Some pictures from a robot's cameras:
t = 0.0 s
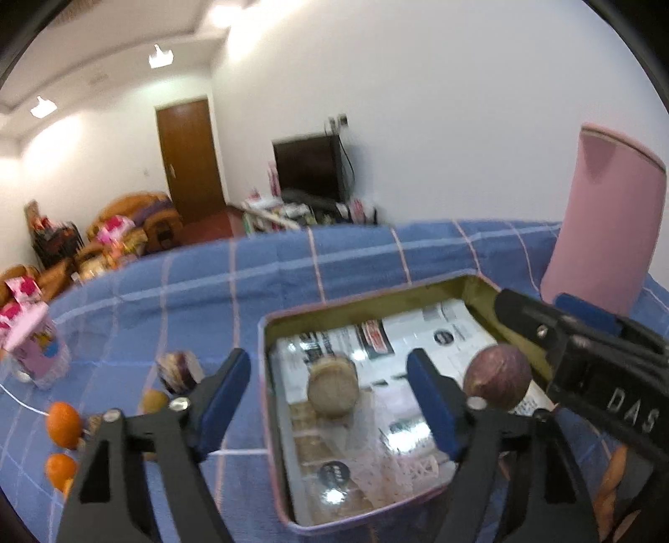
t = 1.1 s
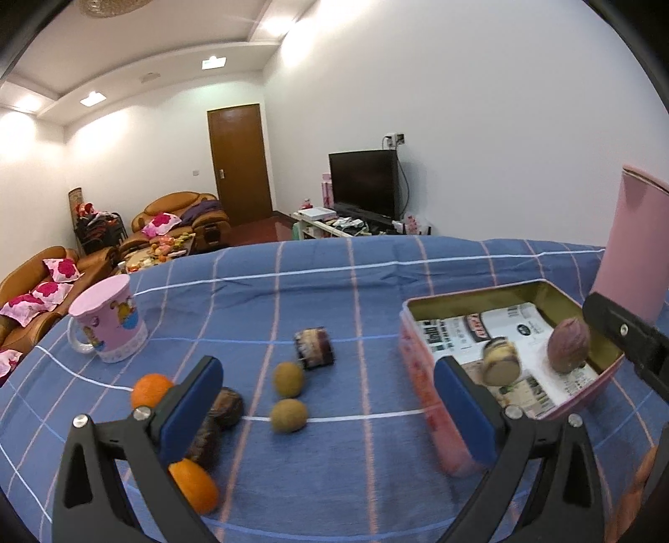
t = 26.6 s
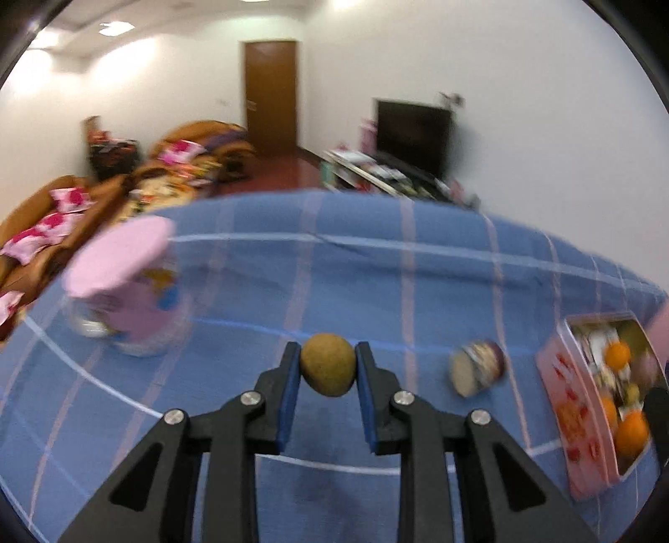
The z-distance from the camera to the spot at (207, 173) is 1.7 m.
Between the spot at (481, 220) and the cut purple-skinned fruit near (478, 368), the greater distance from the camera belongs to the spot at (481, 220).
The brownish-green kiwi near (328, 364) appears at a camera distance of 0.1 m.
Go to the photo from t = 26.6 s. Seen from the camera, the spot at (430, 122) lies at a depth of 1.2 m.
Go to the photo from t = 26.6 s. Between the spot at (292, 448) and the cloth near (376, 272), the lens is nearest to the spot at (292, 448).
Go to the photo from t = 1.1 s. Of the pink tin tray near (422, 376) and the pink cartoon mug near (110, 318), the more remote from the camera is the pink cartoon mug.
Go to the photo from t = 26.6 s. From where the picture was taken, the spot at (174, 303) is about 0.2 m away.
